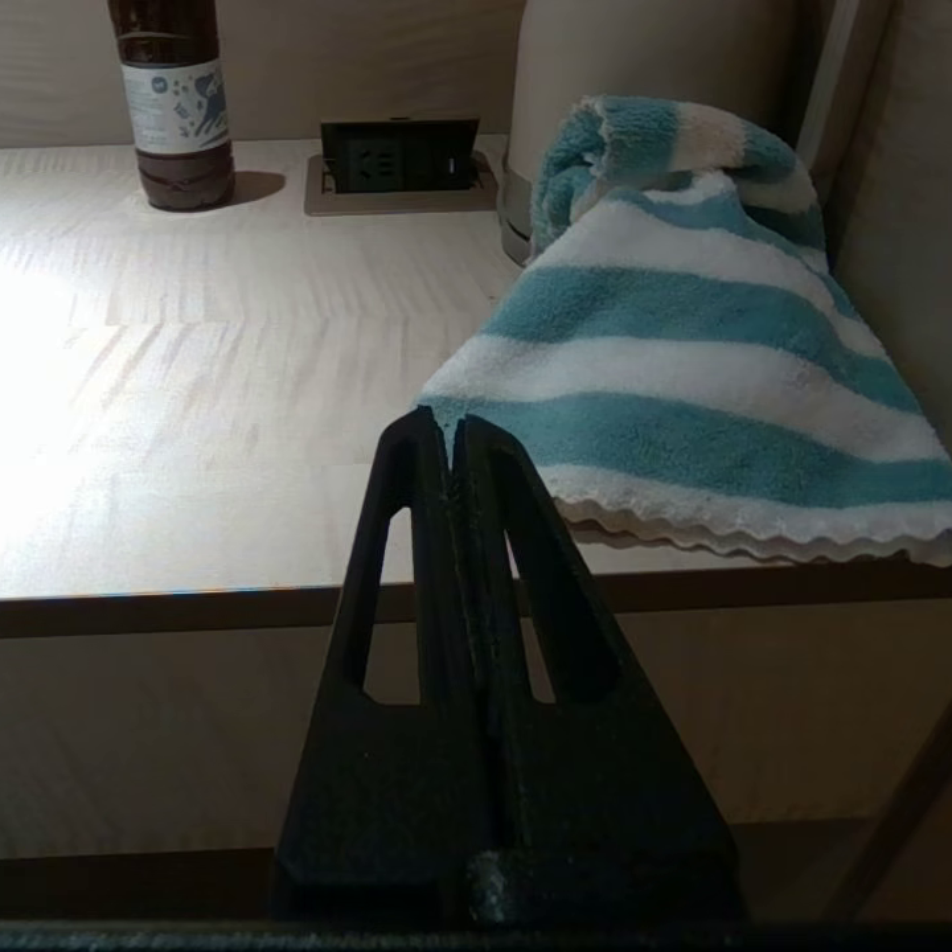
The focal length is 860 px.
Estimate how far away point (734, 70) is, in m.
0.39
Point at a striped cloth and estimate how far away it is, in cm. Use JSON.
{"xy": [676, 361], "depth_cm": 29.8}
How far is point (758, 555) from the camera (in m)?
0.29
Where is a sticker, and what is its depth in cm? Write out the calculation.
Location: (176, 94)
Edges: (129, 111), (226, 105)
Size in pixels = sqrt((226 - 129)^2 + (111 - 105)^2) = 97 px
Real size ≈ 6.2 cm
Distance = focal length * real size / size in pixels = 860 * 6.2 / 97 = 55.0 cm
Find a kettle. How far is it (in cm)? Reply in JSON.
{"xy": [698, 50], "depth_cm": 38.8}
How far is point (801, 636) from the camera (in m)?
0.32
